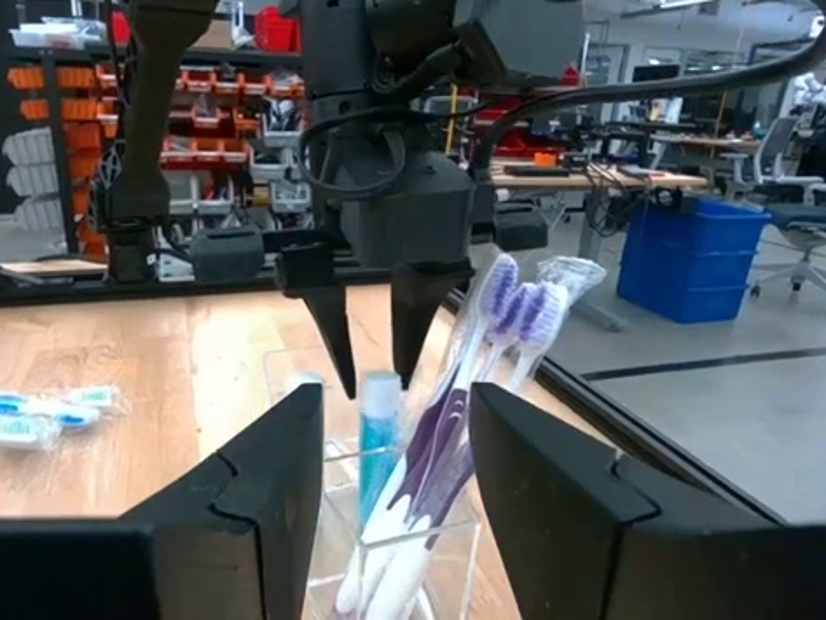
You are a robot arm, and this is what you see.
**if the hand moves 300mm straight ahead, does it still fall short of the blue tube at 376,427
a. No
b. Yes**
a. No

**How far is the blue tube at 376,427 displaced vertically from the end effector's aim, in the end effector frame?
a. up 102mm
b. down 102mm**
b. down 102mm

